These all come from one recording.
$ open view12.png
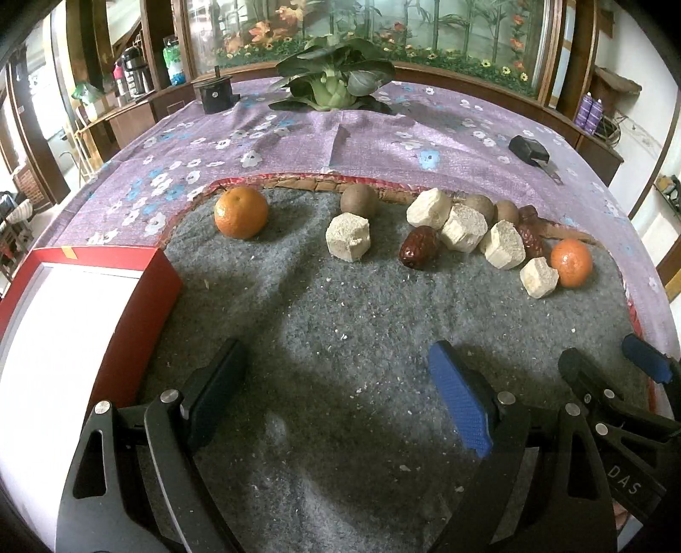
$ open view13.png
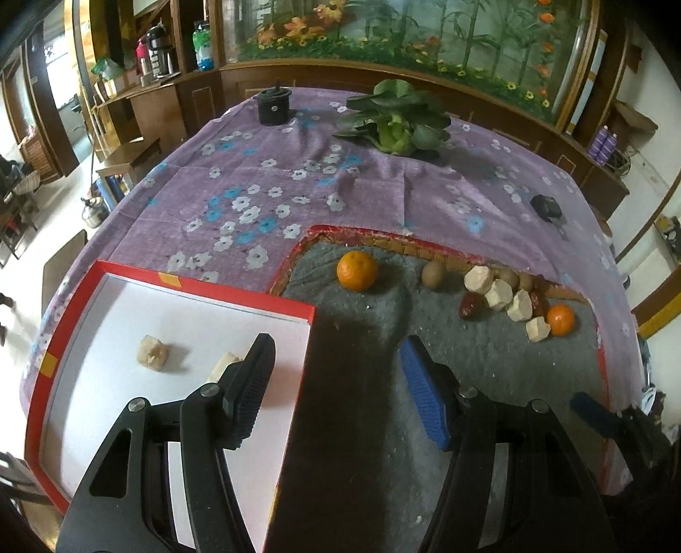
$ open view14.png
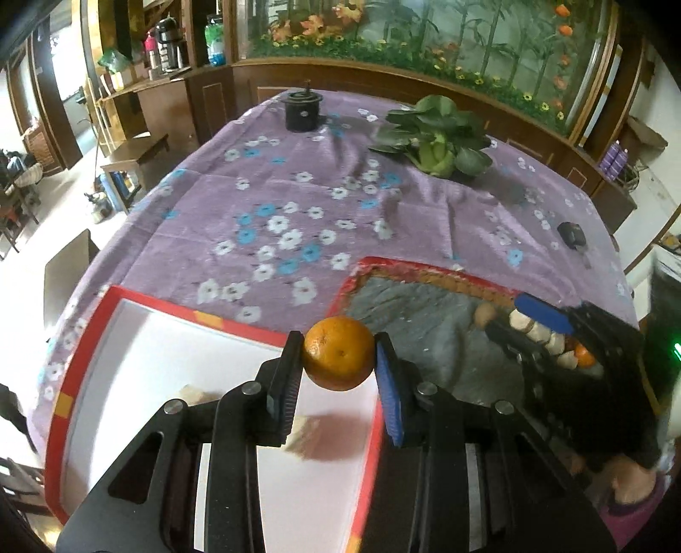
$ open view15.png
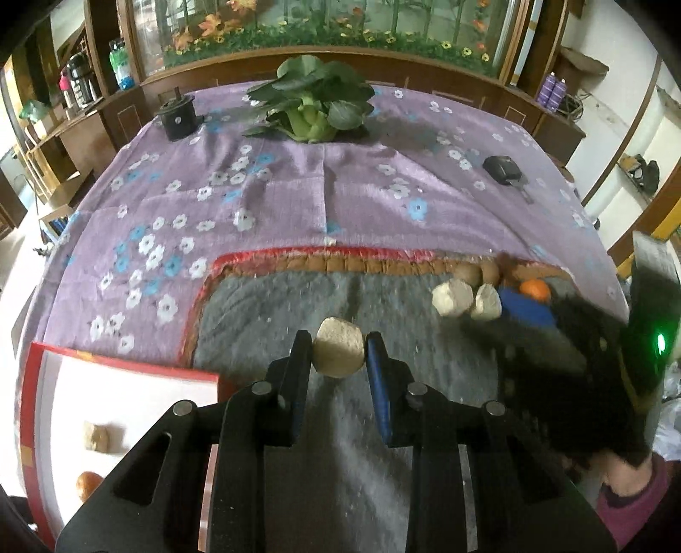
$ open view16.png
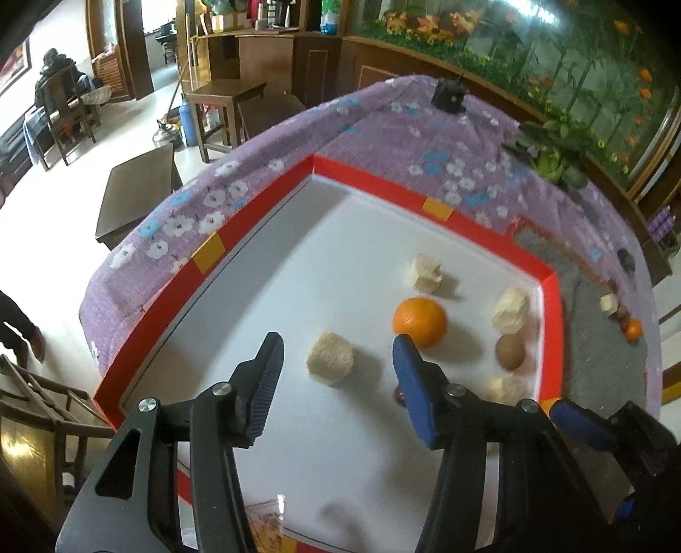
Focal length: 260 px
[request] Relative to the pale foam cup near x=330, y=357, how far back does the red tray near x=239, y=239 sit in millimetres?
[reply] 47 millimeters
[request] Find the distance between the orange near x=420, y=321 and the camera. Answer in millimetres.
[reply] 138 millimeters
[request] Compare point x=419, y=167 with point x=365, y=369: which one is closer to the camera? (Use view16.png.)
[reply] point x=365, y=369
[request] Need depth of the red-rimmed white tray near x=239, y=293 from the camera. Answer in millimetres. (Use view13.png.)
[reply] 190 millimeters
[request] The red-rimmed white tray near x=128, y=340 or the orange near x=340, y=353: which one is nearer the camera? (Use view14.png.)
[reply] the orange
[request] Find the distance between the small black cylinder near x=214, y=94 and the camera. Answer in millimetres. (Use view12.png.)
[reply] 335 millimeters
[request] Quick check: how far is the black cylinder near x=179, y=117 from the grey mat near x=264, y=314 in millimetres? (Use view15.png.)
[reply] 361 millimeters
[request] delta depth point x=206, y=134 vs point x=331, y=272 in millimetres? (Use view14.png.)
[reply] 924 millimeters
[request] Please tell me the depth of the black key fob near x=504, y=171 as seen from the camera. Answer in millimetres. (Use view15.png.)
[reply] 291 millimeters
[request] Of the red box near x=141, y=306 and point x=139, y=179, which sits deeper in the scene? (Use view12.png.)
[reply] point x=139, y=179
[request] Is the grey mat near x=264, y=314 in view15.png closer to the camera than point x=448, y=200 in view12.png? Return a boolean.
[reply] false
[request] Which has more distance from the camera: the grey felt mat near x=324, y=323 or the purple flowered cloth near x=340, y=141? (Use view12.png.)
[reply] the purple flowered cloth
